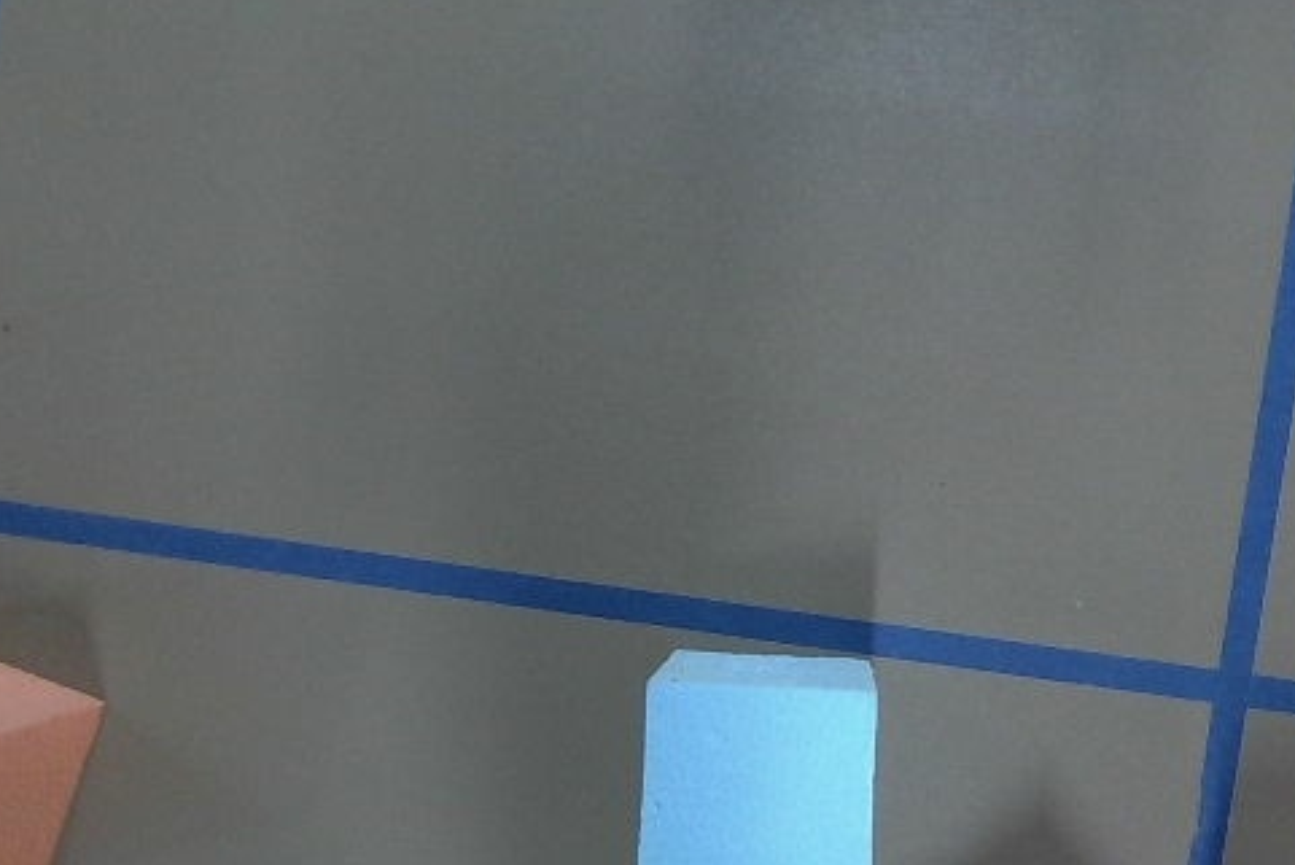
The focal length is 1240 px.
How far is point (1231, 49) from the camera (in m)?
0.363
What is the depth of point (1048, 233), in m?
0.367
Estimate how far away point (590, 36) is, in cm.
36.8
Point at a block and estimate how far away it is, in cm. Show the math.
Pixel: (760, 742)
Opposite edges: (645, 781), (871, 792)
Size in pixels = sqrt((871 - 645)^2 + (792 - 781)^2) = 226 px
Real size: about 5.1 cm
Depth = focal length * real size / size in pixels = 1240 * 5.1 / 226 = 28.0 cm
